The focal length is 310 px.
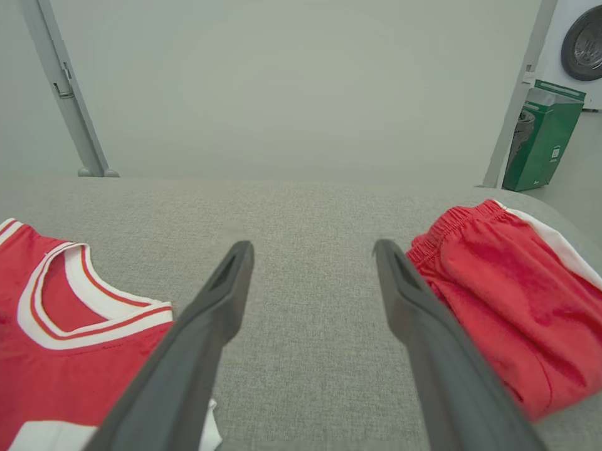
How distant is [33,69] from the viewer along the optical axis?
2.104ft

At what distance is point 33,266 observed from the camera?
0.877 ft

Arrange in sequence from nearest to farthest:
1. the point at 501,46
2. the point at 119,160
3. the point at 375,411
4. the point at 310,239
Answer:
1. the point at 375,411
2. the point at 310,239
3. the point at 501,46
4. the point at 119,160

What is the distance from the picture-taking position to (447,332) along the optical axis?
67 mm

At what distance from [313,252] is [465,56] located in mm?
515

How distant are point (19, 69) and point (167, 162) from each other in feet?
1.183

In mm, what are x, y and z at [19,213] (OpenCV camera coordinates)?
(-336, -14, 359)

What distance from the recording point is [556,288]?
0.606 feet

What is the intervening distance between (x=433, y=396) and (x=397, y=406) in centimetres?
14.2

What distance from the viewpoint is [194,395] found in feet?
0.206

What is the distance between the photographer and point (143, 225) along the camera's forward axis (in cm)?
32.8

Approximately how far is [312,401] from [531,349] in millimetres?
125

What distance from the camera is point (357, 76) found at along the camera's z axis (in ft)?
1.943

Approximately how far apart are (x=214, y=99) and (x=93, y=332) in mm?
556

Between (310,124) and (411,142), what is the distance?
0.216m

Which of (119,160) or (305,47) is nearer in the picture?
(305,47)

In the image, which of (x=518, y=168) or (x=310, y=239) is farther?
(x=518, y=168)

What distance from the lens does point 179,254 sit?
285 mm

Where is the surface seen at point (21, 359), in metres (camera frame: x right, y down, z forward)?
(-0.188, 0.090, 0.200)

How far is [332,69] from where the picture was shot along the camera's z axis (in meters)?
0.590

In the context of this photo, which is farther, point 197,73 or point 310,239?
point 197,73

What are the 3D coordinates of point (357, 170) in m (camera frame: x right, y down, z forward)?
(0.127, -0.125, 0.696)

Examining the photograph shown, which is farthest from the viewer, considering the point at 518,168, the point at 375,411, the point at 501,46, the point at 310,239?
the point at 518,168
